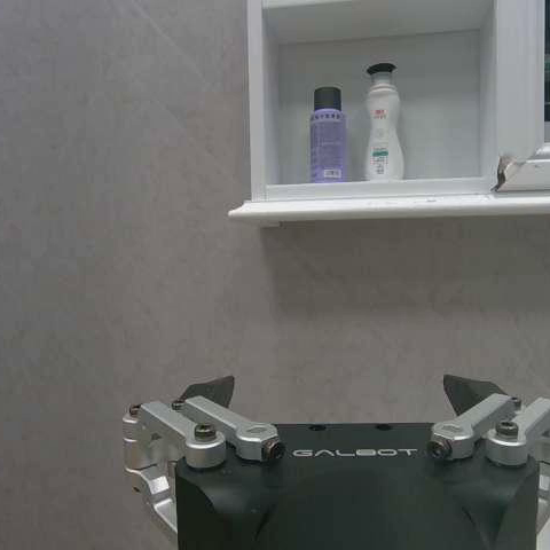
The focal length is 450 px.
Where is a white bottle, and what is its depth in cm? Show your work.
Position in the image: (385, 159)
Opposite edges: (384, 63), (384, 179)
Size in pixels = 179 - 63 = 116 px
True size ~ 13.9 cm
Depth = focal length * true size / size in pixels = 450 * 13.9 / 116 = 53.9 cm
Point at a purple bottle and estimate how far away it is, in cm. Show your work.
Position in the image: (329, 159)
Opposite edges: (328, 87), (328, 181)
Size in pixels = 181 - 87 = 94 px
True size ~ 12.0 cm
Depth = focal length * true size / size in pixels = 450 * 12.0 / 94 = 57.4 cm
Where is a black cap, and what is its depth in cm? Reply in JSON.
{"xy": [327, 96], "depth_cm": 55.9}
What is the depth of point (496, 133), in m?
0.513
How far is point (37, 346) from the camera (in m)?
0.677
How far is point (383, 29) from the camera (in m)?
0.595
